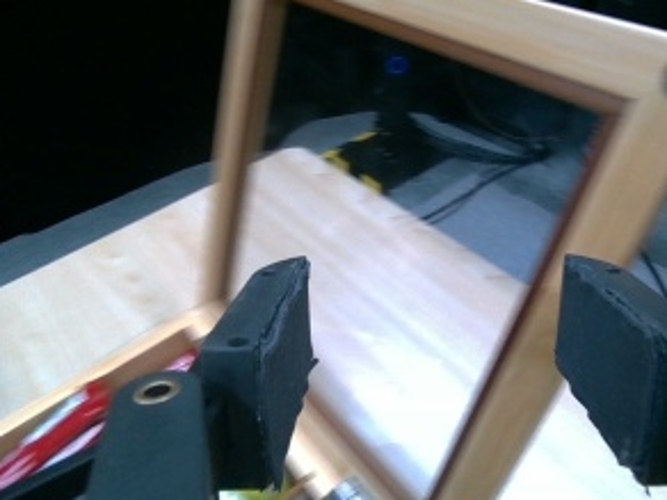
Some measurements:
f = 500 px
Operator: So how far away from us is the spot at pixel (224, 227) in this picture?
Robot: approximately 310 millimetres
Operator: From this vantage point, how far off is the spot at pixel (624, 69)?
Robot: approximately 130 millimetres
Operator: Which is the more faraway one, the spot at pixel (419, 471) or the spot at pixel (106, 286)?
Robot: the spot at pixel (106, 286)
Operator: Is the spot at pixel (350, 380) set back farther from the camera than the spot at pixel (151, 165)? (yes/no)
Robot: no
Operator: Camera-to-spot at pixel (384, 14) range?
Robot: approximately 194 millimetres
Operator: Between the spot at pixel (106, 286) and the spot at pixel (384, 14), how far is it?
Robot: approximately 394 millimetres
